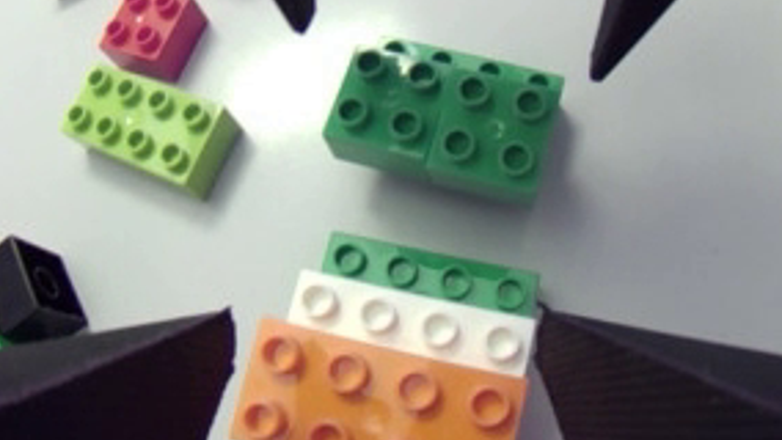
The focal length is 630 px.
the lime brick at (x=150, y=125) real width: 3 centimetres
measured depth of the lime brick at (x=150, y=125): 21 centimetres
